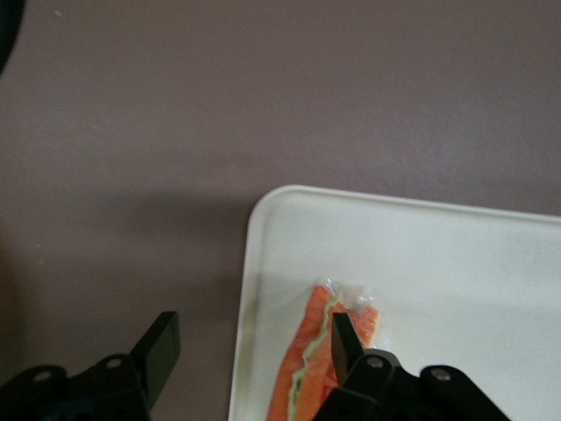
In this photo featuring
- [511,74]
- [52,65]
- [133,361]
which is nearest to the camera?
[133,361]

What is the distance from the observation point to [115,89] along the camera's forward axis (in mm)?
263

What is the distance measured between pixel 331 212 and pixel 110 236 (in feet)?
0.585

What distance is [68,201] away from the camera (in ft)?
0.903

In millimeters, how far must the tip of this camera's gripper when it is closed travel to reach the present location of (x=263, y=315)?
106

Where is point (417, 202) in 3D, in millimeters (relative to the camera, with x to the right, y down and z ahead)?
(97, -9, 245)

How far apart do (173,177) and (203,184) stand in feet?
0.083

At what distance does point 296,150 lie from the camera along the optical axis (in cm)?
25.4

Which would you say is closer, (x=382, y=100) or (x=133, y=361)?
(x=133, y=361)

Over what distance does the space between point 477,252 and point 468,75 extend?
126mm

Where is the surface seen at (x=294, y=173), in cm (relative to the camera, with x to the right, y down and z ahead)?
(0.8, -3.1, 25.6)

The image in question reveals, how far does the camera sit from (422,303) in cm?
25.5

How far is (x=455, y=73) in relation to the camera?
0.239 m

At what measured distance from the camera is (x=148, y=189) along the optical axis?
0.879 ft

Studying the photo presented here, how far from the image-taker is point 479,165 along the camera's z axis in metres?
0.243

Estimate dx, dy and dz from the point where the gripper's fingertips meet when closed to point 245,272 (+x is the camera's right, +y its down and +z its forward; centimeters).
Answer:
(-1.6, -0.8, 9.8)

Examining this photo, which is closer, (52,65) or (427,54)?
(427,54)

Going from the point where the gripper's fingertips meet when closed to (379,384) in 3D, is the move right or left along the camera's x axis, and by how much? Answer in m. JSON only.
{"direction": "right", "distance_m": 0.040}

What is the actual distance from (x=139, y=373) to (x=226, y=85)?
20.6 cm

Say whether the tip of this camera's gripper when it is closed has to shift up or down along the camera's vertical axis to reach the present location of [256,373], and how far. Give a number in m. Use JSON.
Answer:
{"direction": "down", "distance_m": 0.074}

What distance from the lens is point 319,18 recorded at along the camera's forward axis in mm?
244

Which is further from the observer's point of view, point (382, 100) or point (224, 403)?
point (224, 403)

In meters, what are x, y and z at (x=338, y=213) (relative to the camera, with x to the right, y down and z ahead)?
(0.042, -0.001, 0.254)

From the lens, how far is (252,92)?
25.3 cm

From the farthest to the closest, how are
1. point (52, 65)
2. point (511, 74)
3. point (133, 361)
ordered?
point (52, 65) > point (511, 74) > point (133, 361)

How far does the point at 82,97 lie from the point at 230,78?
0.392ft

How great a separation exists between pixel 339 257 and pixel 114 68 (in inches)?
8.89
